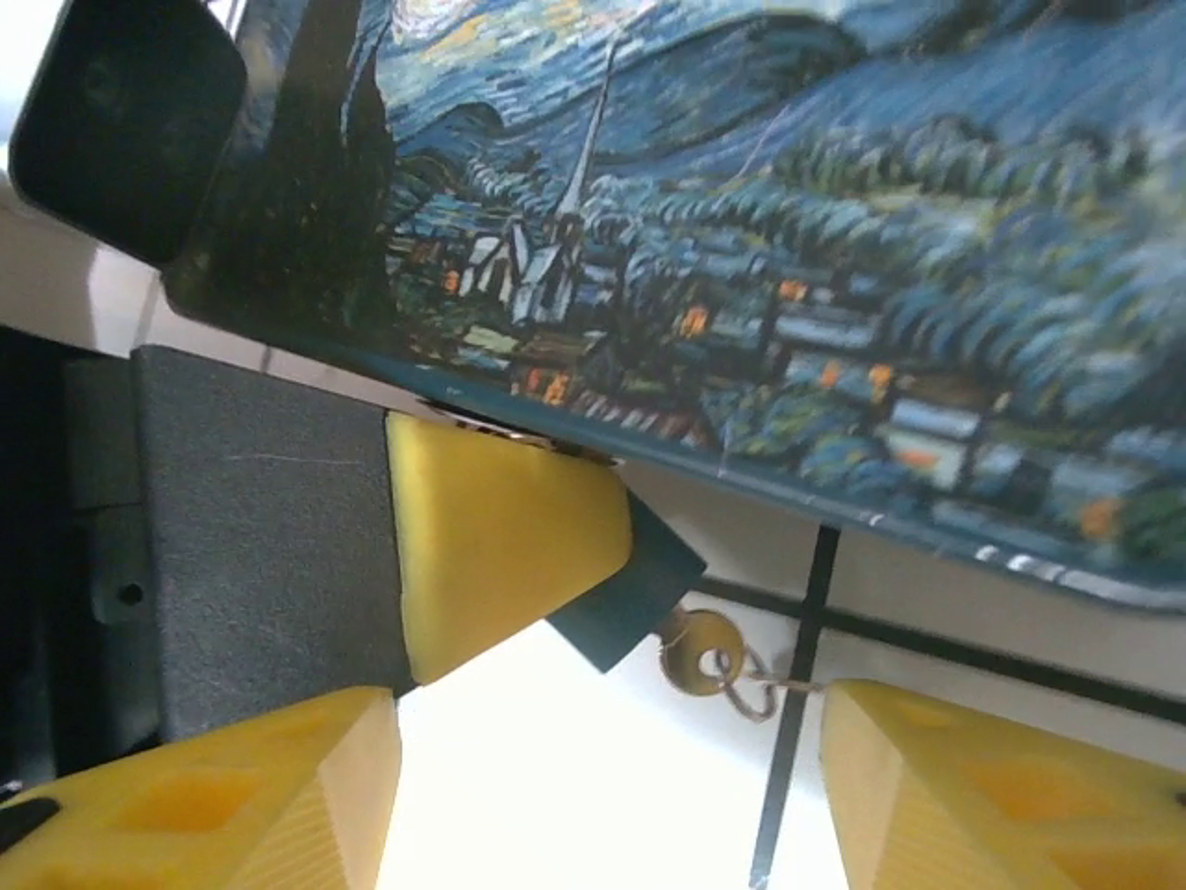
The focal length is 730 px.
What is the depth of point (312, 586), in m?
0.09
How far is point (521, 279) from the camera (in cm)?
9.4
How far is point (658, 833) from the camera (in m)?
0.14
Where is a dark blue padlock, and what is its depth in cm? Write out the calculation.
Location: (627, 607)
Opposite edges: (568, 640), (671, 531)
Apparent size = sqrt((671 - 568)^2 + (640 - 531)^2) = 150 px
Physical size: about 2.3 cm
Distance from the camera = focal length * physical size / apparent size = 730 * 2.3 / 150 = 11.2 cm
